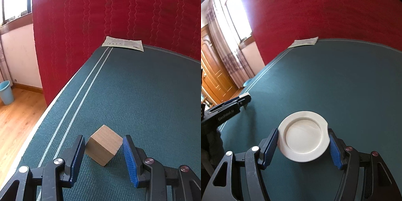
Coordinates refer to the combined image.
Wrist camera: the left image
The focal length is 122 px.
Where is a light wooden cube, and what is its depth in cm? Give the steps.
Position in the image: (103, 145)
Endpoints: (90, 135), (115, 154)
Size in the image = sqrt((115 - 90)^2 + (154 - 135)^2) = 31 px
Actual size ≈ 3.0 cm
Distance = focal length * actual size / size in the image = 122 * 3.0 / 31 = 11.8 cm
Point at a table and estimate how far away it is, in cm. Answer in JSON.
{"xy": [164, 96], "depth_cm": 21.0}
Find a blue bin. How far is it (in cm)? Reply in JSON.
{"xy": [4, 92], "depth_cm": 105.3}
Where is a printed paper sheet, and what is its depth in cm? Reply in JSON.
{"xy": [123, 42], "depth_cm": 39.7}
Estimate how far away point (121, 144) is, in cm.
12.1
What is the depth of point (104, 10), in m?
0.391
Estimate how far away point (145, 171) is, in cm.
7.3
